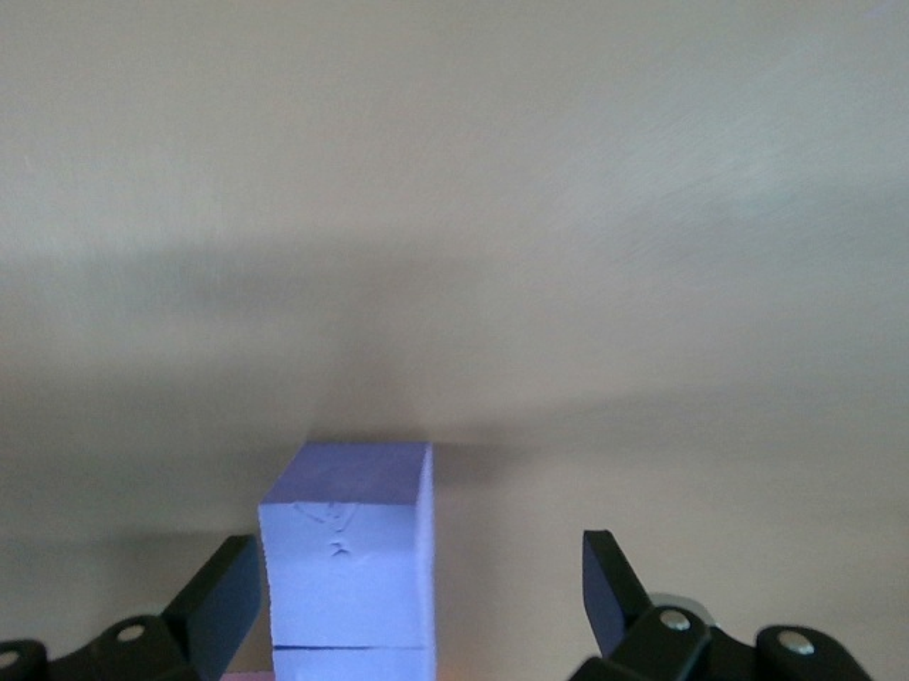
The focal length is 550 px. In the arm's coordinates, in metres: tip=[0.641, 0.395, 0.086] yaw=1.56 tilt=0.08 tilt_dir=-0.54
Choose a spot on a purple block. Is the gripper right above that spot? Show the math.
Purple block: pixel (345, 517)
Where the gripper would land: (439, 435)
Error right in the image ≈ -0.031 m
Error up in the image ≈ -0.010 m
Image right, in the arm's axes = (cos(yaw), sin(yaw)) = (cos(1.56), sin(1.56)) = (0.011, 1.000)
Image up, in the arm's axes = (-sin(yaw), cos(yaw)) = (-1.000, 0.011)
Move = error right * image right + error up * image up = -0.031 * (0.011, 1.000) + (-0.010) * (-1.000, 0.011) = (0.010, -0.031) m
New position = tip + move = (0.641, 0.395) + (0.010, -0.031) = (0.651, 0.364) m
Distance to move = sqrt(0.010^2 + (-0.031)^2) = 0.033 m
Lined up (within 0.02 m)? 0.033 >= 0.02, so no
